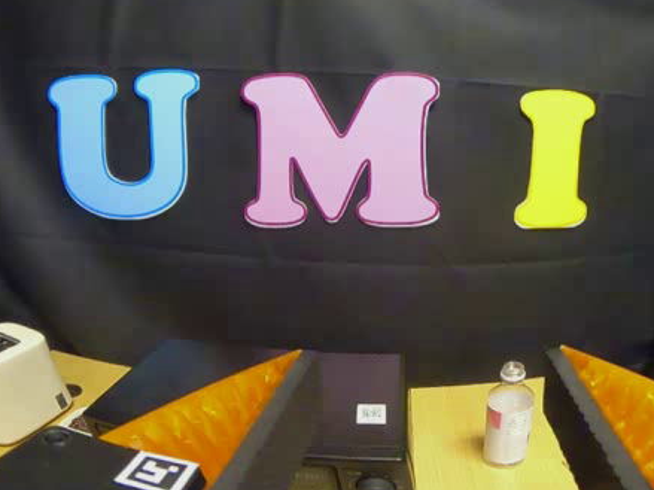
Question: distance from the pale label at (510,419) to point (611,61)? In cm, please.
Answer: 81.5 cm

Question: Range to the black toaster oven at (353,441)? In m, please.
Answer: 0.435 m

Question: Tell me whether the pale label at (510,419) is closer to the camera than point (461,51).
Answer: Yep

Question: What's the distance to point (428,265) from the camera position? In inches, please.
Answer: 36.0 in

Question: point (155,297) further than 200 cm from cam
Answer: Nope

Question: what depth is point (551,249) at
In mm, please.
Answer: 900 mm

